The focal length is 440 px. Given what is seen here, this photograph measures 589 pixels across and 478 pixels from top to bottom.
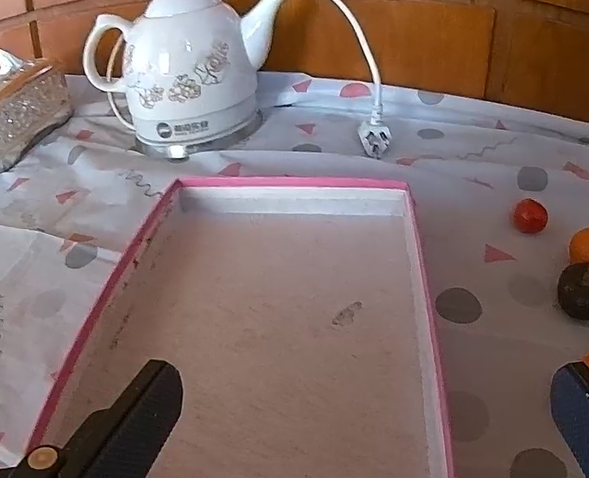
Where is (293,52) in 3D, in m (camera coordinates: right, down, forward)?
(-0.008, -0.239, 0.536)

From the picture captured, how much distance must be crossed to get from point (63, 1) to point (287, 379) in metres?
0.704

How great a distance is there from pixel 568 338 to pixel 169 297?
0.257 meters

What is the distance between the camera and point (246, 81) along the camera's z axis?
1.472 feet

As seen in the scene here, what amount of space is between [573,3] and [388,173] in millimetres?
318

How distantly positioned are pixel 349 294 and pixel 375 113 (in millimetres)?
217

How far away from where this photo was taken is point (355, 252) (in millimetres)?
307

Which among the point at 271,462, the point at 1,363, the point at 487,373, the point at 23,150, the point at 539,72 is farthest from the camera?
the point at 23,150

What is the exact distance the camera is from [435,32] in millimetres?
466

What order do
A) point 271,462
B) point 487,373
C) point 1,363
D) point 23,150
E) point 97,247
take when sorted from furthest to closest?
1. point 23,150
2. point 97,247
3. point 1,363
4. point 487,373
5. point 271,462

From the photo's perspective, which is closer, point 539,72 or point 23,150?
point 539,72

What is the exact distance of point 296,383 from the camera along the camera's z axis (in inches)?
8.87

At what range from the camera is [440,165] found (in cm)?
38.5

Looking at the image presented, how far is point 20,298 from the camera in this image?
0.293m

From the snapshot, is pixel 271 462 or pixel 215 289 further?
pixel 215 289

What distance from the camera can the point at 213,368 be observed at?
0.236 m

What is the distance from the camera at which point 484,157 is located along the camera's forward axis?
41.7cm

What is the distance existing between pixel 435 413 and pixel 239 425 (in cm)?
9.6

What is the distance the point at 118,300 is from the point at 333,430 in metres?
0.153

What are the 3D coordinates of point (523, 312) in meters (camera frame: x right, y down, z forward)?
(0.146, 0.048, 0.255)

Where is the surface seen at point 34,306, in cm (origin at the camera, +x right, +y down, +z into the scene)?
(-19.4, 4.9, 28.6)

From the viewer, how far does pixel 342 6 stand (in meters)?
0.409

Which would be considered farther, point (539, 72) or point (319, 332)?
point (539, 72)
